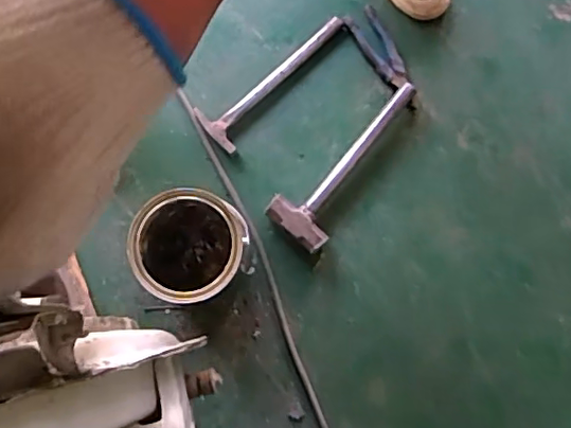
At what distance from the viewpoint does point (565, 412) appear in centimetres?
97.7

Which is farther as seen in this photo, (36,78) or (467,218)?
(467,218)

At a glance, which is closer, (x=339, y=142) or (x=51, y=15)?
(x=51, y=15)

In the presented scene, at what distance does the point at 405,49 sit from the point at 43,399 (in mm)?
878

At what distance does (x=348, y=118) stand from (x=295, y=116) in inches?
3.71

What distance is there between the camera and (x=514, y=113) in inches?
40.61

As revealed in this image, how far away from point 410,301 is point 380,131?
0.931ft

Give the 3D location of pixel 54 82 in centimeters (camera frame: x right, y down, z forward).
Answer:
(-6.8, -3.9, 17.7)

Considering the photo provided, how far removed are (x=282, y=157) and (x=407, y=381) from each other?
1.395ft

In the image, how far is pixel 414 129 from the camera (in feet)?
3.405

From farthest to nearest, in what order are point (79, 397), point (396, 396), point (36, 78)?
point (396, 396), point (79, 397), point (36, 78)

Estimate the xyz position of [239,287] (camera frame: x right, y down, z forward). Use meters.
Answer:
(-0.076, 0.123, 1.007)

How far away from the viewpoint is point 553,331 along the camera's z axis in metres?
0.983

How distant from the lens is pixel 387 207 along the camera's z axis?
1.004 m

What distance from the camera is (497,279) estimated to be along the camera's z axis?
0.980m

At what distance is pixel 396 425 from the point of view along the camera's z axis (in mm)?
958

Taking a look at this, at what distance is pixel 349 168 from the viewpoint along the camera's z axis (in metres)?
1.012

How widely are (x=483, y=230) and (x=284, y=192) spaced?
337mm

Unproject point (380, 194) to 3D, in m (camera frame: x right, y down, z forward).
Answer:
(0.160, -0.033, 1.012)

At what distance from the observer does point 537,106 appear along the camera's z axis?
102.7cm

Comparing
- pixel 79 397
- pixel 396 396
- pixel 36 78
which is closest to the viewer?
pixel 36 78

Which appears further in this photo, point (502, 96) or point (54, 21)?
point (502, 96)

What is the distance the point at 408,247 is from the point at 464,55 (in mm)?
353
